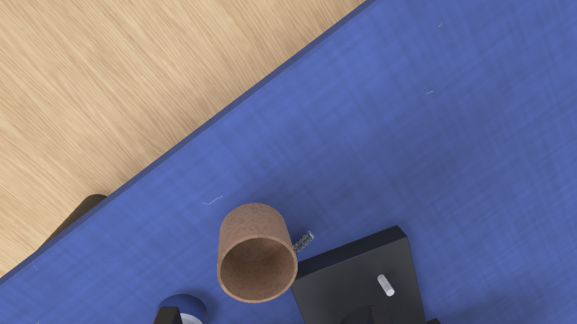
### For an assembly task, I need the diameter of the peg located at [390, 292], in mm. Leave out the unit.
5

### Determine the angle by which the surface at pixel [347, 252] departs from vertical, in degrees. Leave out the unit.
0

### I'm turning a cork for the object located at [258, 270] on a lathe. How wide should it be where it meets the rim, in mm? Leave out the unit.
37

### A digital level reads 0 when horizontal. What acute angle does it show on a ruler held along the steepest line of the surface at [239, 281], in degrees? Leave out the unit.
89

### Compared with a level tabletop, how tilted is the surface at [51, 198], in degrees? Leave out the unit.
0

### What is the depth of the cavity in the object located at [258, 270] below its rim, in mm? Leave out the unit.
35

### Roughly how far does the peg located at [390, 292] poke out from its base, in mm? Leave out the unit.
14

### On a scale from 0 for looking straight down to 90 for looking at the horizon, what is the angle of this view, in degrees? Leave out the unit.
20

